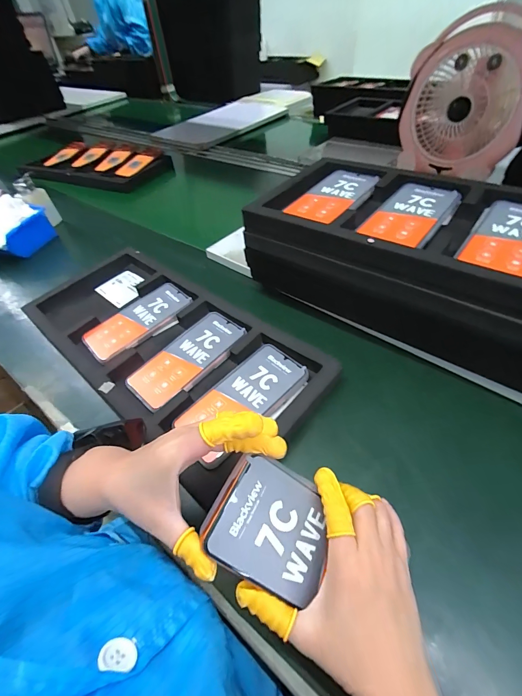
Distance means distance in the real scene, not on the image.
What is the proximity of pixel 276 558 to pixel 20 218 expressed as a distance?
2.597ft

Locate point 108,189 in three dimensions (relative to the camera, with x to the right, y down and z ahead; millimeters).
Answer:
(-440, -459, 923)

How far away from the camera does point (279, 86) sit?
7.438 ft

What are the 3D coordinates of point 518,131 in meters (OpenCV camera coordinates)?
(0.480, -0.405, 0.595)

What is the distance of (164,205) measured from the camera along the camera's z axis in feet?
3.291

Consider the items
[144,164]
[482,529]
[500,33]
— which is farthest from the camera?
[144,164]

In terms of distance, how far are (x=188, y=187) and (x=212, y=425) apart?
3.163ft

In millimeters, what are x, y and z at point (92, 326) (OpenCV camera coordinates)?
(-263, -33, 497)

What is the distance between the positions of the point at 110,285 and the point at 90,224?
1.000 feet

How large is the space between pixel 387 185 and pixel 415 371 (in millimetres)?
266

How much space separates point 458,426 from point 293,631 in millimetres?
273

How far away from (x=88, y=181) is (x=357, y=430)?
102.6 centimetres

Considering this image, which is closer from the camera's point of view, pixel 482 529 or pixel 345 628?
pixel 345 628

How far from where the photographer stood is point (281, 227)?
1.309 feet

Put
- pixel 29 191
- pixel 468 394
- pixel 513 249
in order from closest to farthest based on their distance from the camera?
pixel 513 249 → pixel 468 394 → pixel 29 191

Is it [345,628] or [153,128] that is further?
[153,128]

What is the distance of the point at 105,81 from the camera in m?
1.800

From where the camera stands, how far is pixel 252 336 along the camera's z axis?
1.443ft

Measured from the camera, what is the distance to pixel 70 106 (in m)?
1.650

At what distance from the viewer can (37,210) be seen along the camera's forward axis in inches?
27.78

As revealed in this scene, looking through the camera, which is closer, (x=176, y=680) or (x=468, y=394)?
(x=176, y=680)

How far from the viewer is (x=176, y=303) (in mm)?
511

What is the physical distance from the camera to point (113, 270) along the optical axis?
1.961ft
